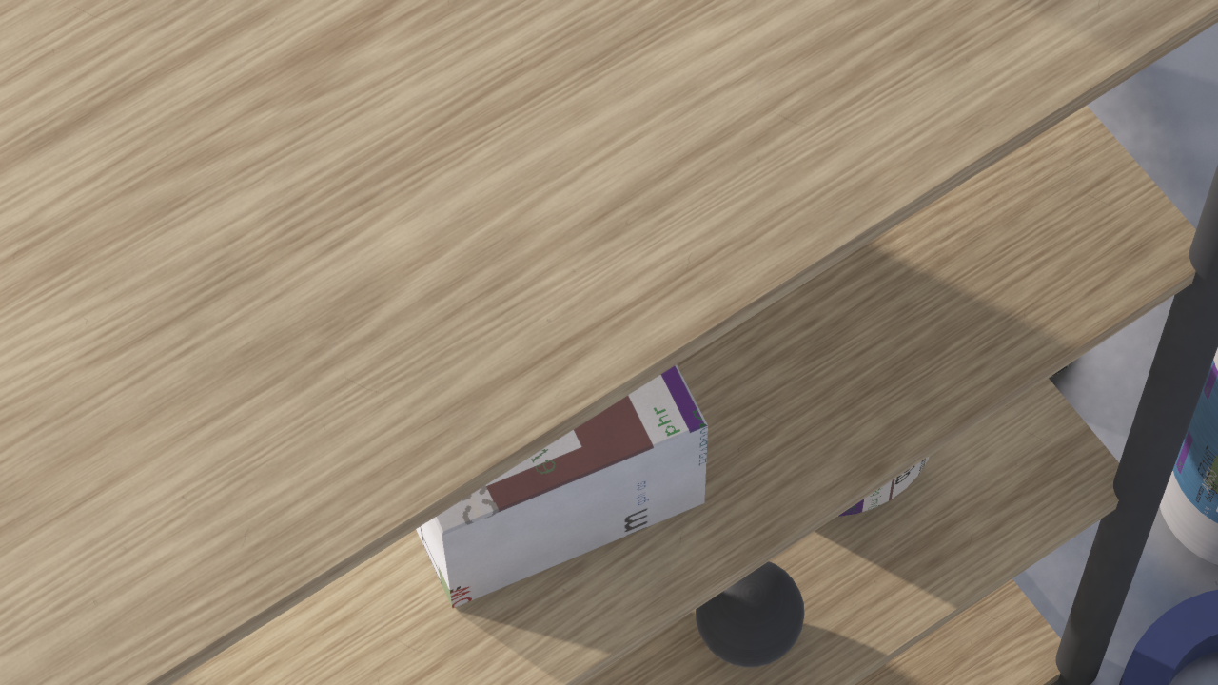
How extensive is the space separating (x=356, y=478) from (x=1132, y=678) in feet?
2.081

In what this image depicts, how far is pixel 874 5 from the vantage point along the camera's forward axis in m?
0.873

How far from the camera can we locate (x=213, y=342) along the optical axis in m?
0.831

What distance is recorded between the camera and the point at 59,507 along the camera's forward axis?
0.811 m

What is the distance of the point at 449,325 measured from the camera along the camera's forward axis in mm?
832

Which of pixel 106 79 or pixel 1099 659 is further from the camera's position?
pixel 1099 659

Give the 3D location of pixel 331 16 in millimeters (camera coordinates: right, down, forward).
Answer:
(-75, -88, 873)

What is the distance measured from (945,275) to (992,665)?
380 millimetres

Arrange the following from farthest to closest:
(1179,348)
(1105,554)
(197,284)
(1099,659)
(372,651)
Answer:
(1099,659) → (1105,554) → (1179,348) → (372,651) → (197,284)

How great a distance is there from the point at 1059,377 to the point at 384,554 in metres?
0.529

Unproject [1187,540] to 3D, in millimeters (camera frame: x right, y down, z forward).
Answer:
(254, 87, 1416)

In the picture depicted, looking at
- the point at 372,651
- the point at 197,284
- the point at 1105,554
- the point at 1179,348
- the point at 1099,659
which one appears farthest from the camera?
the point at 1099,659

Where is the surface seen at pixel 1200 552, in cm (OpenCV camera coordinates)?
(25.9, 9.2, 141.5)

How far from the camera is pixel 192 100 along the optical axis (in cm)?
86.2

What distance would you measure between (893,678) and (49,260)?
0.629 meters

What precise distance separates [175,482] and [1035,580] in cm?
67.4

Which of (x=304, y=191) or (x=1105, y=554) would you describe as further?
(x=1105, y=554)

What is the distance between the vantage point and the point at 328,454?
2.679 feet

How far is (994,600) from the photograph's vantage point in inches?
55.18

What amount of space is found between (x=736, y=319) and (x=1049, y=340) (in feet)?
0.749

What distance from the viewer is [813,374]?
1033mm

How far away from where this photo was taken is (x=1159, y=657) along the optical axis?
4.505 feet

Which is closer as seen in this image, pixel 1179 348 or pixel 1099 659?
pixel 1179 348
